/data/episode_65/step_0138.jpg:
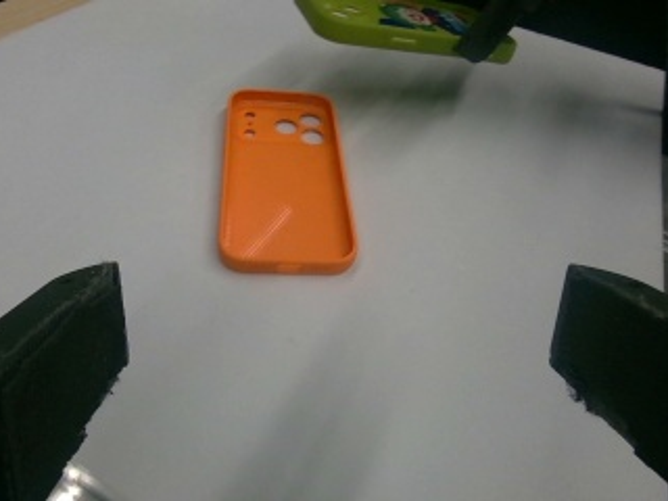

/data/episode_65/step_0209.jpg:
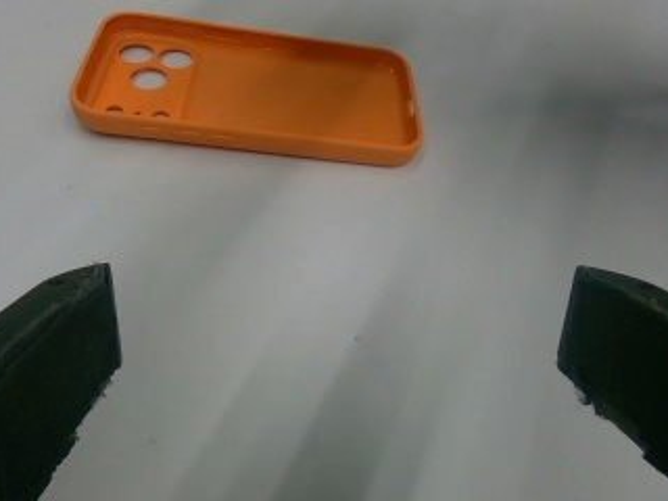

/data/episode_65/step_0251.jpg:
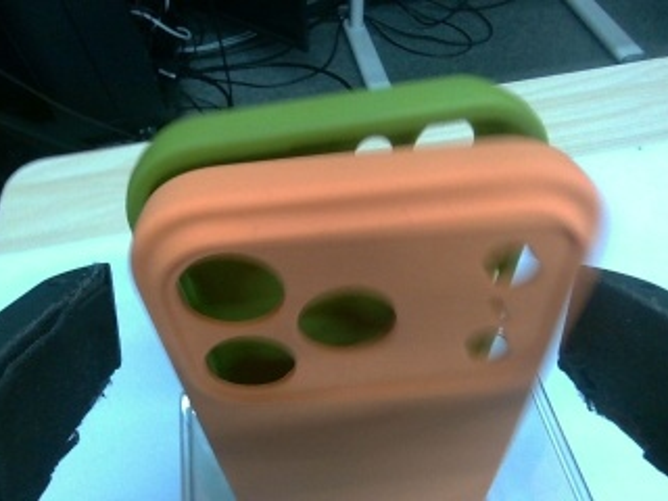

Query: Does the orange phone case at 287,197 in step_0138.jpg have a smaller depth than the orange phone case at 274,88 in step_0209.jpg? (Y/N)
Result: N
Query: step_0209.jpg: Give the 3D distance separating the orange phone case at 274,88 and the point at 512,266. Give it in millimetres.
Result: 136 millimetres
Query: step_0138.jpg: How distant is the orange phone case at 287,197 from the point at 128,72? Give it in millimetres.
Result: 176 millimetres
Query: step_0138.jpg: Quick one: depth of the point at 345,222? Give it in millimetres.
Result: 268 millimetres
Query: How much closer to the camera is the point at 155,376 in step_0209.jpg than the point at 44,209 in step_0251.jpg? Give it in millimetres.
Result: 151 millimetres
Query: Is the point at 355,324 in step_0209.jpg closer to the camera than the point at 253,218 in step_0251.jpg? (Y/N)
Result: N
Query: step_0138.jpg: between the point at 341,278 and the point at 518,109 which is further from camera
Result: the point at 518,109
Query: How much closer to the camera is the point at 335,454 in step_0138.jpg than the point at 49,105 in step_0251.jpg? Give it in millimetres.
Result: 854 millimetres
